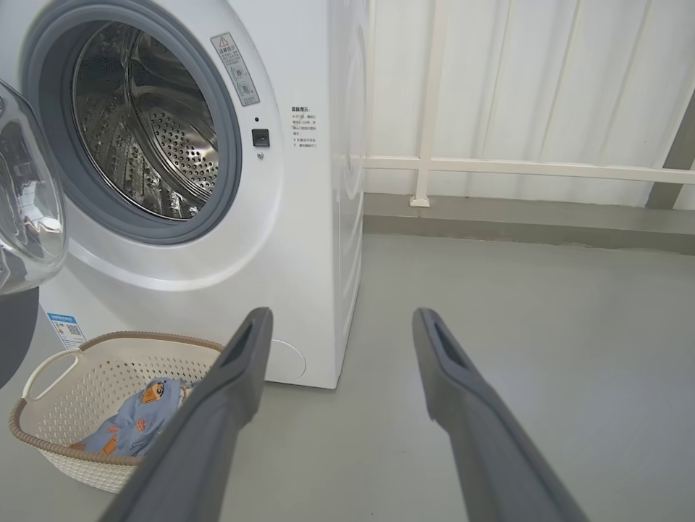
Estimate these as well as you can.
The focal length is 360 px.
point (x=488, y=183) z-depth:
50.7 inches
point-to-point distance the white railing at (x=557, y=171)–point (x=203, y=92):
43.5 inches
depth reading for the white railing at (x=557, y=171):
45.2 inches
